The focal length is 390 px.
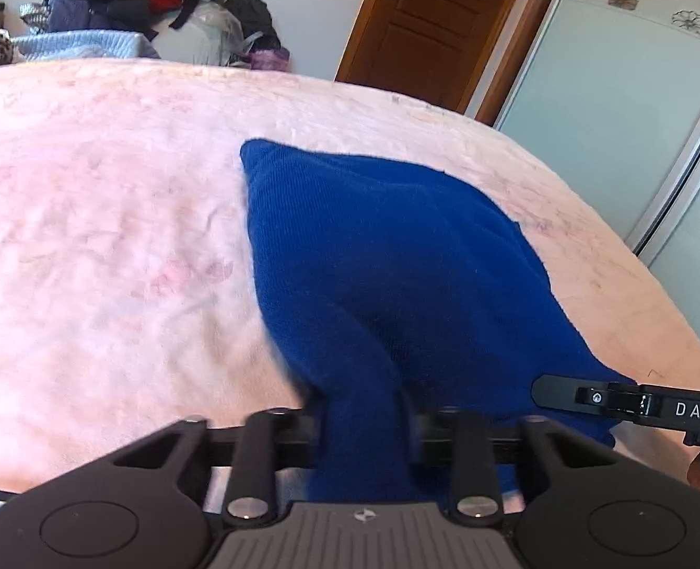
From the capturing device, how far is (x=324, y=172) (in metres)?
0.229

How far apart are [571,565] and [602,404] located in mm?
157

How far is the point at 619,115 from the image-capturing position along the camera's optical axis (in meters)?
0.801

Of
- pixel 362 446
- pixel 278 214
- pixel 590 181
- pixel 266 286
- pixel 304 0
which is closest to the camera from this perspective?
pixel 362 446

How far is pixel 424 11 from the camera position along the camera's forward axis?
192.6 centimetres

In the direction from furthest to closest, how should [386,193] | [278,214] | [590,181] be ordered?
[590,181] > [386,193] > [278,214]

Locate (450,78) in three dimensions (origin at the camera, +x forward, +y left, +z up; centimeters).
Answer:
(226.1, -64.7, 136.3)

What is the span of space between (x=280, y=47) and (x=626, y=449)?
2160 mm

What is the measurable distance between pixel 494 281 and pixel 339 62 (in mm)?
2337

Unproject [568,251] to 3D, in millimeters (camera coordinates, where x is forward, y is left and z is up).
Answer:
(386, -241, 39)

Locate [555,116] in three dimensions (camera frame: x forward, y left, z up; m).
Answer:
(1.044, -0.650, 0.545)

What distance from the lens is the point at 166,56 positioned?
4.475ft

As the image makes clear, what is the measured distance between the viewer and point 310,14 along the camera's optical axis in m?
1.863

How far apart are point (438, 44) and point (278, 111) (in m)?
2.196

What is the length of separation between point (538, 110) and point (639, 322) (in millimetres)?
1070

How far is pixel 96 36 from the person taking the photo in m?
0.595

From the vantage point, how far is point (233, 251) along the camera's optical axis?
0.226 m

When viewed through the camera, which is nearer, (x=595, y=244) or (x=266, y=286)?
(x=266, y=286)

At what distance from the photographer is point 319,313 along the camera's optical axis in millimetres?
164

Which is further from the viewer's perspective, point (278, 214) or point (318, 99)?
point (318, 99)

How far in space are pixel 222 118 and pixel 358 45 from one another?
2074mm

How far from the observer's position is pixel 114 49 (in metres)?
0.613

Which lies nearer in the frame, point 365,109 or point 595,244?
point 595,244
